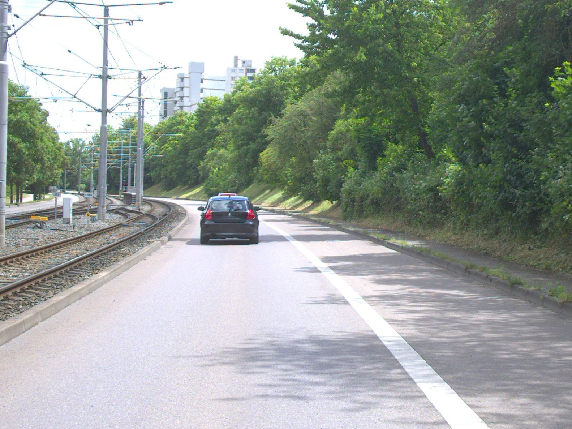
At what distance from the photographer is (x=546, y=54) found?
25.2 m

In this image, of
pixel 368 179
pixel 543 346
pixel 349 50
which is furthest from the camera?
pixel 368 179

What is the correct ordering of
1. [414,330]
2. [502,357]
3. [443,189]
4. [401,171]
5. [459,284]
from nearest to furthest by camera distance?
[502,357] < [414,330] < [459,284] < [443,189] < [401,171]

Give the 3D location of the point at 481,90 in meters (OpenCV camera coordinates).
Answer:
(4.45, -2.80, 28.15)

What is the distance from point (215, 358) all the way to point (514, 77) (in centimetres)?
1872

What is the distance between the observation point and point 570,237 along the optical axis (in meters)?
23.3

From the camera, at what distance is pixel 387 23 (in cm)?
4193

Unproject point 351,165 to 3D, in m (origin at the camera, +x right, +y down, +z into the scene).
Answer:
(3.52, -2.61, 66.34)

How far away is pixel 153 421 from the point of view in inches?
329

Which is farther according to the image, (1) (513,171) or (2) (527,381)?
(1) (513,171)

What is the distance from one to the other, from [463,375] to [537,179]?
15.8m

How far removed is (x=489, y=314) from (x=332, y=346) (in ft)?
13.5

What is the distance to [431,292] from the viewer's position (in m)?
19.4

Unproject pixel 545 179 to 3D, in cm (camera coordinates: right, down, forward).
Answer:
(535, -72, 2547)

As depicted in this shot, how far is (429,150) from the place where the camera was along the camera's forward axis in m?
47.2

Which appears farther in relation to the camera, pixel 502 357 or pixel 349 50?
pixel 349 50

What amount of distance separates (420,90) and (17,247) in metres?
15.6

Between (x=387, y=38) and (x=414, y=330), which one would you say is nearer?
(x=414, y=330)

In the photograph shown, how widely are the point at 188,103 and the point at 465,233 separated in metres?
30.1

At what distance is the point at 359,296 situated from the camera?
18.3m

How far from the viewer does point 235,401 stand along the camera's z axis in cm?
914

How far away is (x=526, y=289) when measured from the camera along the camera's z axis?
18.4m

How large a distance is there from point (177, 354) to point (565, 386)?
374 centimetres
